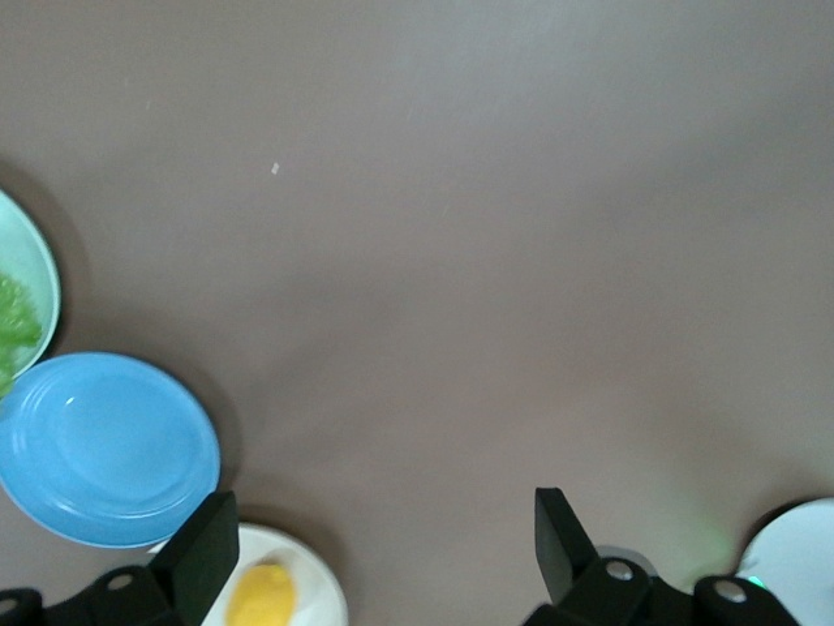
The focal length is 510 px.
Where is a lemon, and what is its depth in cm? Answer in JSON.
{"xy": [262, 594], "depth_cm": 48.3}
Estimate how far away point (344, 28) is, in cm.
38.9
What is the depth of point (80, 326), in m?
0.448
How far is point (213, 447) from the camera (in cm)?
46.1
